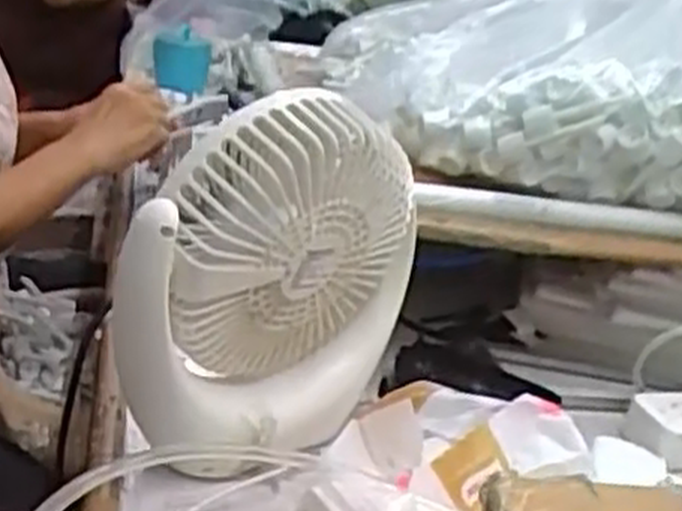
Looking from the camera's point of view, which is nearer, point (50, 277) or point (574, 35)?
point (574, 35)

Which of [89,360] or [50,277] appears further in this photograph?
[50,277]

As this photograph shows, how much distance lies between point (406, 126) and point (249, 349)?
0.939ft

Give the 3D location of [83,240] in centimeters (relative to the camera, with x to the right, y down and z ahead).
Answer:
(-42.9, -2.5, 166.3)

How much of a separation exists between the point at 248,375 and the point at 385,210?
0.440 ft

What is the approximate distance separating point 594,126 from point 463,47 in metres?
0.161

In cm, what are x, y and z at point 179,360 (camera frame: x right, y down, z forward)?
(-9.2, 5.9, 56.9)

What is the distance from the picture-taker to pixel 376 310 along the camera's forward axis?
2.048ft

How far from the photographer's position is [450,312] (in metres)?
0.840

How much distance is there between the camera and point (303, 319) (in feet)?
1.946

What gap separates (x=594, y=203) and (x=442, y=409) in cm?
25.9

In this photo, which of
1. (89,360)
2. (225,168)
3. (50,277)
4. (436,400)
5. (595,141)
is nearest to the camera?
(225,168)

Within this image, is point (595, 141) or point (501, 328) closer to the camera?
point (595, 141)

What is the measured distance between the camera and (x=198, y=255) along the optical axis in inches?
20.20

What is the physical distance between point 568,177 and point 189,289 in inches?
13.13

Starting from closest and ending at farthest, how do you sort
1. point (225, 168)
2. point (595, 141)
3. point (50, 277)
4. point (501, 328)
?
1. point (225, 168)
2. point (595, 141)
3. point (501, 328)
4. point (50, 277)

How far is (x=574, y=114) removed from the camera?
2.433ft

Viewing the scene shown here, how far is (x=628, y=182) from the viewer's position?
76.1 cm

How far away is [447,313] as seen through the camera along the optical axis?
840 millimetres

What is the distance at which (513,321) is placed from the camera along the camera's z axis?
836 millimetres

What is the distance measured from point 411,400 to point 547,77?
1.006ft

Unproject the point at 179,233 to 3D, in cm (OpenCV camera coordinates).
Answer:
(-8.2, -1.1, 51.1)

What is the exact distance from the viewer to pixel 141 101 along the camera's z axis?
0.920m
